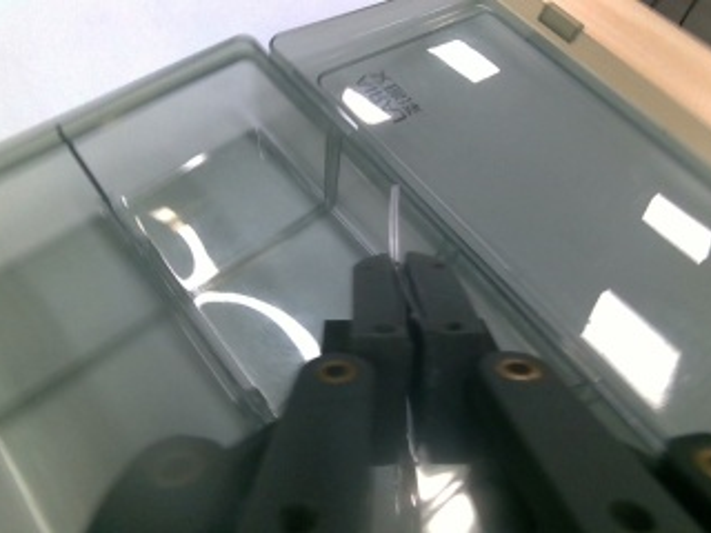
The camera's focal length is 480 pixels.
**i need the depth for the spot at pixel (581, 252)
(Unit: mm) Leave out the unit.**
170

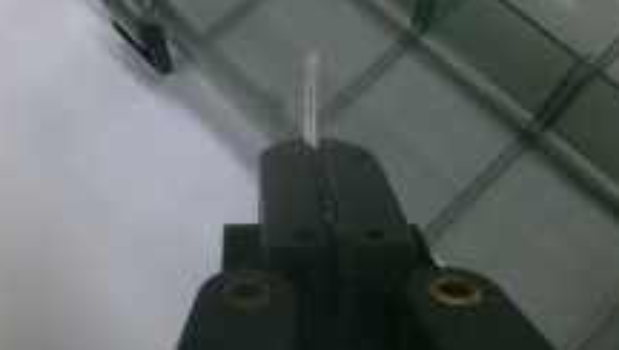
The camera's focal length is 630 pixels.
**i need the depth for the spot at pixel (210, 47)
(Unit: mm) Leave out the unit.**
166

